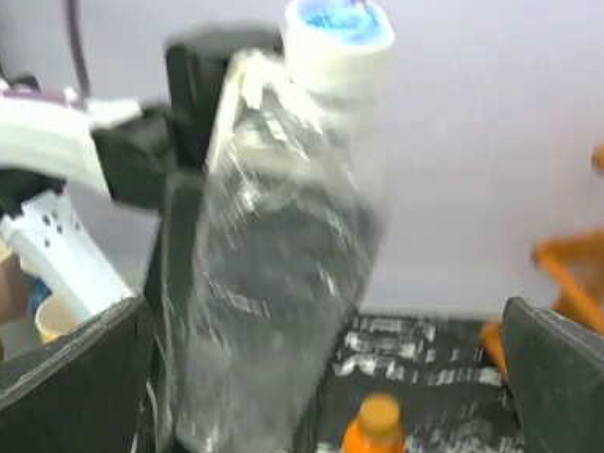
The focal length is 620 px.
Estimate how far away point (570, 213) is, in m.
0.860
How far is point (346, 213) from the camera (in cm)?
19.9
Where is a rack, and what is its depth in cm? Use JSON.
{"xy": [585, 265], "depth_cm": 78.7}
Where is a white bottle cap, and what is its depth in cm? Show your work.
Location: (338, 36)
Opposite edges: (285, 45), (390, 45)
Size in the image = 390 - 285 = 105 px
Physical size ≈ 3.0 cm
Depth = focal length × physical size / size in the image = 620 × 3.0 / 105 = 17.7 cm
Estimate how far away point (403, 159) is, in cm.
81.7
